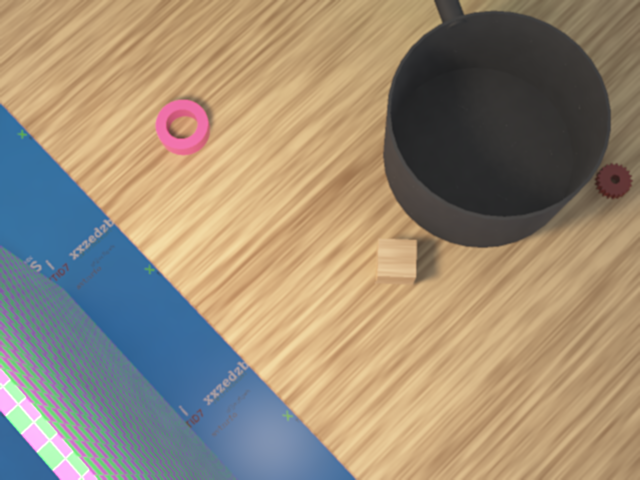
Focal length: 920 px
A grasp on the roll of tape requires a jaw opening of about 5.3 centimetres.
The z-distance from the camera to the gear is 91.4 centimetres.
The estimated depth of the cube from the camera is 86.9 centimetres.
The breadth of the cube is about 3.7 centimetres.
